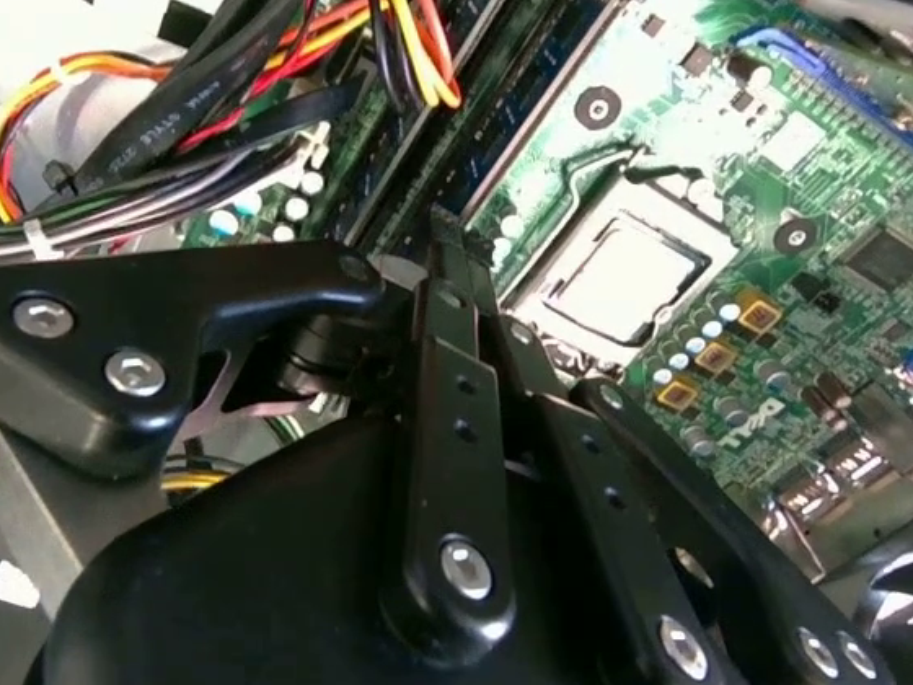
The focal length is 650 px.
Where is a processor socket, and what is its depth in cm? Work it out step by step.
Position in the image: (635, 255)
Endpoints: (553, 336), (686, 203)
Span in pixels = √((686 − 553)² + (336 − 203)²) = 188 px
Actual span ≈ 5.4 cm
Depth = focal length × actual span ÷ span in pixels = 650 × 5.4 ÷ 188 = 18.7 cm
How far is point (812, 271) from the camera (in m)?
0.193
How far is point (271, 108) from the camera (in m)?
0.120
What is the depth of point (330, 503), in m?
0.072
